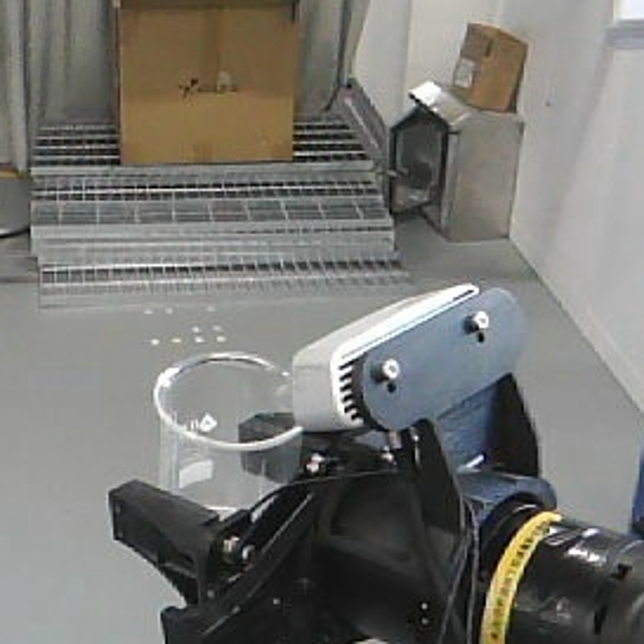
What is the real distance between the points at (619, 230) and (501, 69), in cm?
80.9
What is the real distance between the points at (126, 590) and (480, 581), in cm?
169.1
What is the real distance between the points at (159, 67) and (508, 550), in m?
2.91
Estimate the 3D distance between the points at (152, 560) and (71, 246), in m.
2.70
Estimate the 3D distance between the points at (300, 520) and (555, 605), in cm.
8.2
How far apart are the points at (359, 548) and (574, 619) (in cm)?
6.8
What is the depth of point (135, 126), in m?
3.22
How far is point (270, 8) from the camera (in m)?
3.12
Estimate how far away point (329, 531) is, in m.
0.36
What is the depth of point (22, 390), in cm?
250.8
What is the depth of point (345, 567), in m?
0.37
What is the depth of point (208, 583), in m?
0.37
